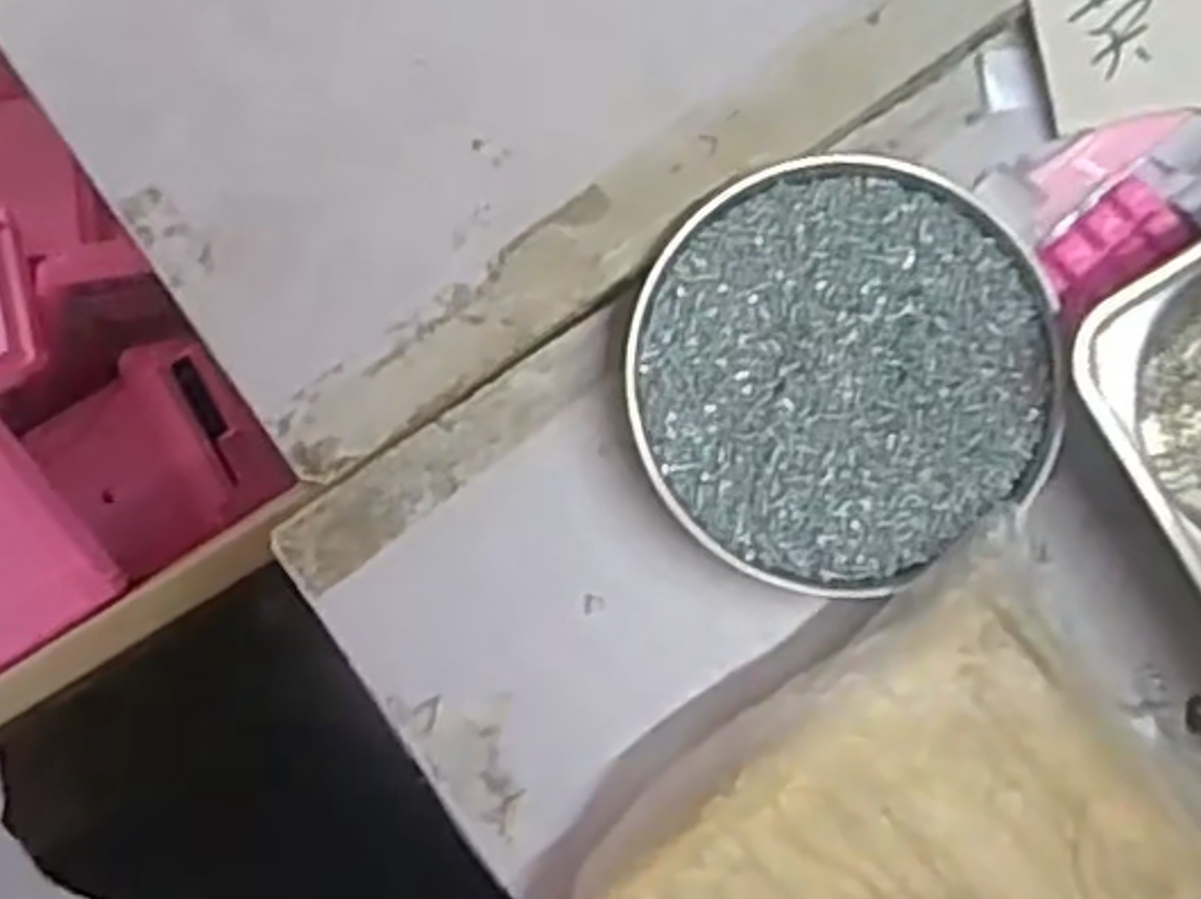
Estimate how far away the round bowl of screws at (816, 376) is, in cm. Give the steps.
Edge pixels: (841, 155), (841, 598)
True span ≈ 14.3 cm
Span in the image = 598 − 155 = 443 px
Focal length ≈ 1280 px
Depth = focal length × true span ÷ span in the image = 1280 × 14.3 ÷ 443 = 41.3 cm
